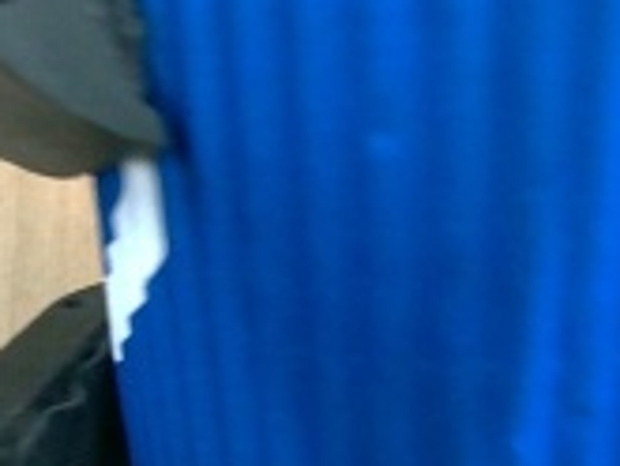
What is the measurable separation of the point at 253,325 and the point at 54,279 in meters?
0.127

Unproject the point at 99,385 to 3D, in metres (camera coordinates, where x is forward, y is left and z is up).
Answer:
(0.077, 0.019, -0.014)

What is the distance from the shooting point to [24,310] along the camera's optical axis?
0.170m

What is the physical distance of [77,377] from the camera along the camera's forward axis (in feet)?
0.248

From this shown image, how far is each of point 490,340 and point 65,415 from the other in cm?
3.9

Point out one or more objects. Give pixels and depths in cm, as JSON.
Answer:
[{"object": "cup", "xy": [475, 283], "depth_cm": 5.0}]

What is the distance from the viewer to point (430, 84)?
0.155 feet

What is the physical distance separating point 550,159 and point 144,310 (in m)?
0.033

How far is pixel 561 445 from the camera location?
53mm

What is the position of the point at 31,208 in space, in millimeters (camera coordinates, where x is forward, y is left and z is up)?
(183, 59, 5)

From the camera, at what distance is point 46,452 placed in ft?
0.225

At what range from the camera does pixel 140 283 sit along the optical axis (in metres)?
0.064

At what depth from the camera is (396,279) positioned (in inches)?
2.03

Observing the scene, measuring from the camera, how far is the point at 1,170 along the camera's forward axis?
18.8 centimetres
